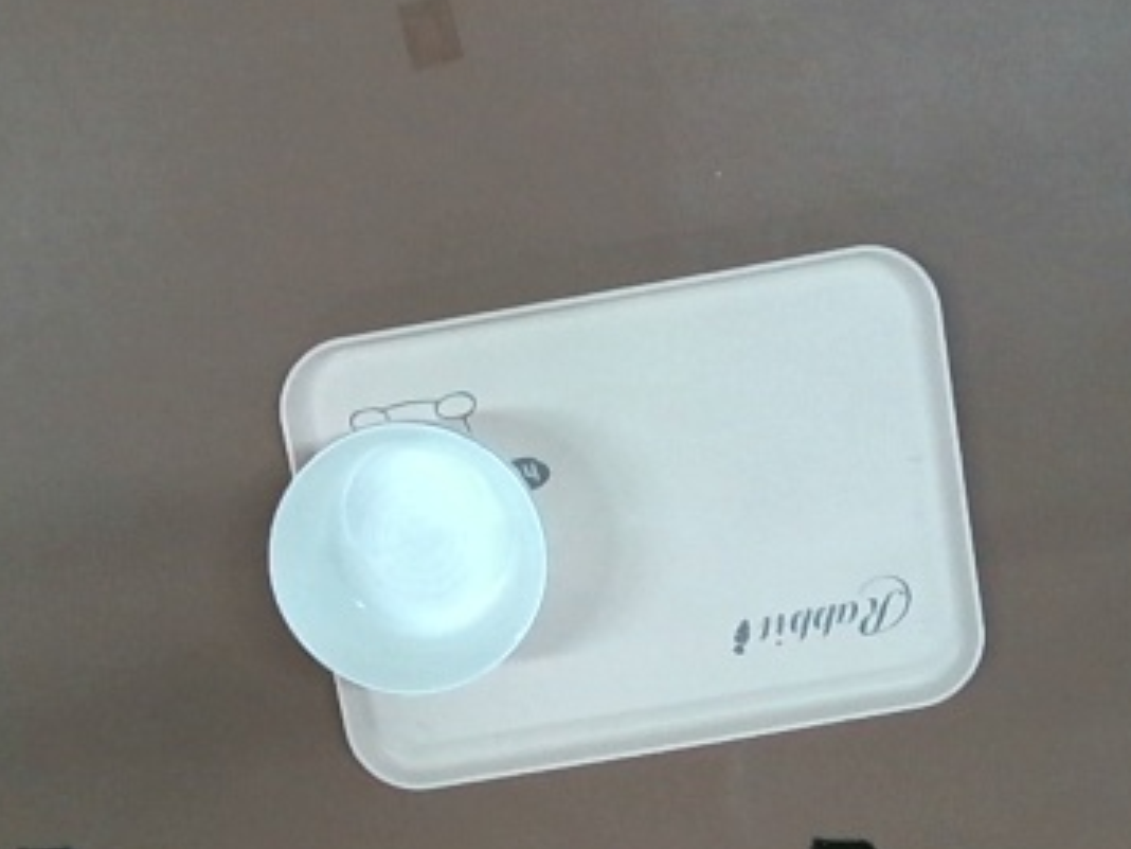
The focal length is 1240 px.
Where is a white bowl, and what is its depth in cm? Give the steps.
Location: (408, 538)
Edge pixels: (271, 558), (544, 558)
Size in the image = 544 - 271 = 273 px
Actual size ~ 11.8 cm
Depth = focal length * actual size / size in the image = 1240 * 11.8 / 273 = 53.6 cm
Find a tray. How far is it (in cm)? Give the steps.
Location: (732, 449)
Edge pixels: (598, 293), (677, 744)
Size in the image = sqrt((677 - 598)**2 + (744 - 293)**2) = 458 px
Actual size ~ 21.9 cm
Depth = focal length * actual size / size in the image = 1240 * 21.9 / 458 = 59.3 cm
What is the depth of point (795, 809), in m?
0.596
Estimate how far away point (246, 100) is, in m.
0.559
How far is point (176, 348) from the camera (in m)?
0.574
